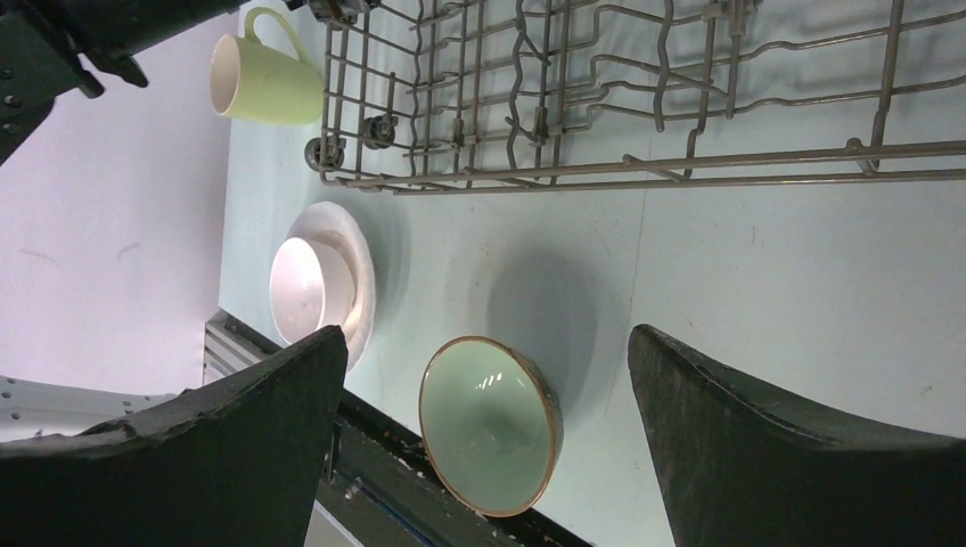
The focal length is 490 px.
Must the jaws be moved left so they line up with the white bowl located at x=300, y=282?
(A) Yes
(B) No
A
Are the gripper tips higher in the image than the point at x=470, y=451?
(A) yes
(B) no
A
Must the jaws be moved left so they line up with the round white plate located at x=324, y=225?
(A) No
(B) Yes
B
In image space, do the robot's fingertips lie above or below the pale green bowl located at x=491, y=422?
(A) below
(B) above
B
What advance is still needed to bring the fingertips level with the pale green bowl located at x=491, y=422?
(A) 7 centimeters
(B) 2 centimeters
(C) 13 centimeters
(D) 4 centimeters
A
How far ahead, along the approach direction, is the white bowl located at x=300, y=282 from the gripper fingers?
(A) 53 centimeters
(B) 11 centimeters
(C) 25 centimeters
C
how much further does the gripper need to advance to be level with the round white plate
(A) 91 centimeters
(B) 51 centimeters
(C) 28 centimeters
C
